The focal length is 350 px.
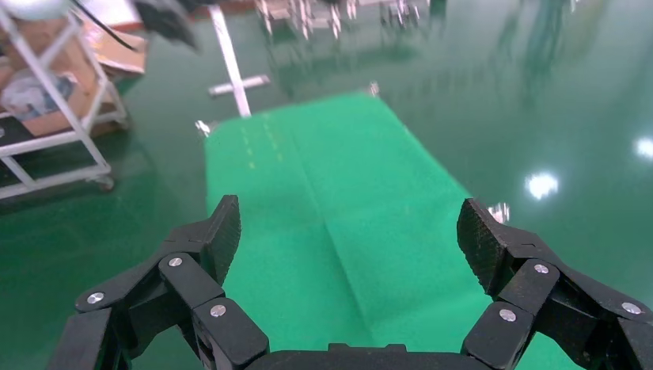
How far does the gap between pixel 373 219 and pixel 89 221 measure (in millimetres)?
1615

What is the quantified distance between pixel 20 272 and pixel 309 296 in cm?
160.0

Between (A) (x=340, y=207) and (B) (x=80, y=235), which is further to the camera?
(B) (x=80, y=235)

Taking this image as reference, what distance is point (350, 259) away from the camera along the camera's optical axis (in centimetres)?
77.7

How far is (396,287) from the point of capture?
27.76 inches

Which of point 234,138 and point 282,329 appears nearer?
point 282,329

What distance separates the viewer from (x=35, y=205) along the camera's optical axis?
1.926 meters

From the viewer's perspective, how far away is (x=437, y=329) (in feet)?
2.048

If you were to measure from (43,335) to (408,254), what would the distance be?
56.84 inches

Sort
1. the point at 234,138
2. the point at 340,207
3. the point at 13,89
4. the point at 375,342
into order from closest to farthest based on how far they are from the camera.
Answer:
the point at 375,342 < the point at 340,207 < the point at 234,138 < the point at 13,89

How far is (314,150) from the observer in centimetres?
109.0

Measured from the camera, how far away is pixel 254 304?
73.2cm

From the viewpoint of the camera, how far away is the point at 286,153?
1109 mm

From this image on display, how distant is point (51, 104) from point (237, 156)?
1349mm

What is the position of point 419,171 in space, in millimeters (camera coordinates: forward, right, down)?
(940, 253, -36)

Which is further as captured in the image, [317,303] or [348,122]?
[348,122]

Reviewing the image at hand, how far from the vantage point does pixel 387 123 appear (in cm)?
112.0

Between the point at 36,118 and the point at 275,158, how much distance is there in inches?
60.83

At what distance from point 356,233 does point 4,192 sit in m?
2.210

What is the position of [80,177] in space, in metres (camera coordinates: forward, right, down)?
(1.956, -1.396, -0.040)

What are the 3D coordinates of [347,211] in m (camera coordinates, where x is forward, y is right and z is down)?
(0.882, 0.055, 0.067)

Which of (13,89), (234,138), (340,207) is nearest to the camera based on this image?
(340,207)

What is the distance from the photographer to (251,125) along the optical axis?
1279mm
